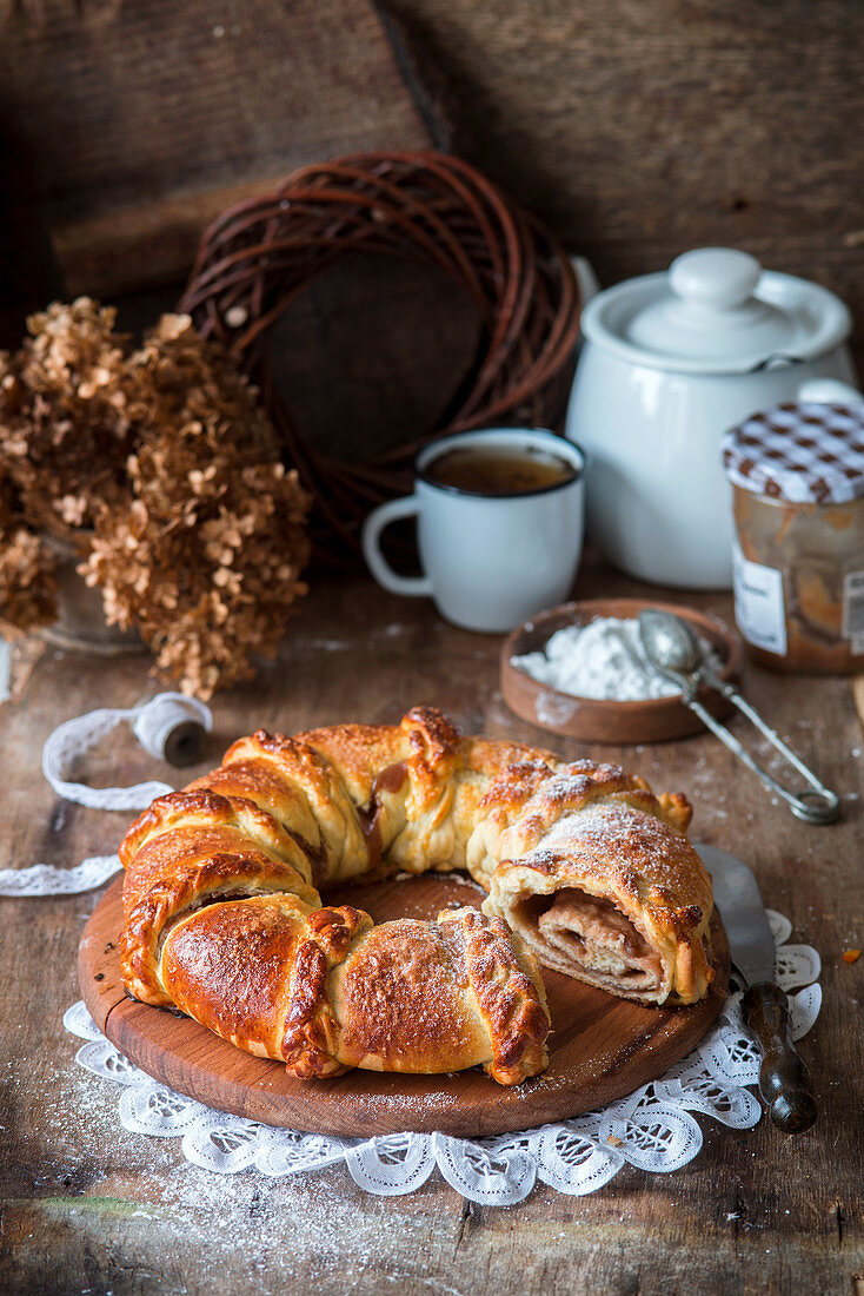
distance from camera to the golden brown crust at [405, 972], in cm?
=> It's about 80.9 cm away.
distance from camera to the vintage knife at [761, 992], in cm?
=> It's about 85.2 cm away.
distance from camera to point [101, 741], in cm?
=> It's about 108.3 cm away.
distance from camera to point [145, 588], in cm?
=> It's about 107.3 cm away.
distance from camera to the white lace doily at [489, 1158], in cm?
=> It's about 79.6 cm away.
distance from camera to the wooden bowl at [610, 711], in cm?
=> It's about 105.4 cm away.
